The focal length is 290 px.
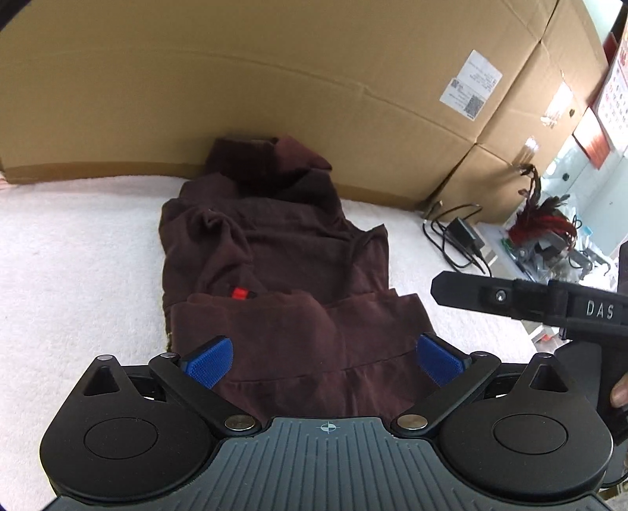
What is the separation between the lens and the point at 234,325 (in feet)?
0.674

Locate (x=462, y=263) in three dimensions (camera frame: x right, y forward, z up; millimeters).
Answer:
(221, 439, 4)

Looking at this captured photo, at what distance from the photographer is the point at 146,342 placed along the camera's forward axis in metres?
0.192

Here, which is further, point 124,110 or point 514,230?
point 514,230

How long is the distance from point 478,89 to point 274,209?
0.319 meters

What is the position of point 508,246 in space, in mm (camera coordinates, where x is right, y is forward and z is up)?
(405, 555, 44)

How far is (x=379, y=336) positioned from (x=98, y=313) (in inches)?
9.69

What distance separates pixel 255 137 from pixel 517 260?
0.560 m

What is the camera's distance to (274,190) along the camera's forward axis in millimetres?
339

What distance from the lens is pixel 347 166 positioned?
1.242 ft

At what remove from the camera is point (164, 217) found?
0.828ft

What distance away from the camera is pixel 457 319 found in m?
0.345

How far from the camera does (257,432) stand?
0.059 meters

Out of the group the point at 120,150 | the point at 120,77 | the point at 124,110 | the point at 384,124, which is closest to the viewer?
the point at 120,77

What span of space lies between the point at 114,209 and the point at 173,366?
0.880ft

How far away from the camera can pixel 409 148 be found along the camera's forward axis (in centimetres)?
37.2

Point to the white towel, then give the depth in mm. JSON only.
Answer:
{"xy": [79, 244], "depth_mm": 213}

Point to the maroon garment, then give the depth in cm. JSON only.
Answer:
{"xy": [271, 275], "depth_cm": 27.0}

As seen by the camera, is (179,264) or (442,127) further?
(442,127)
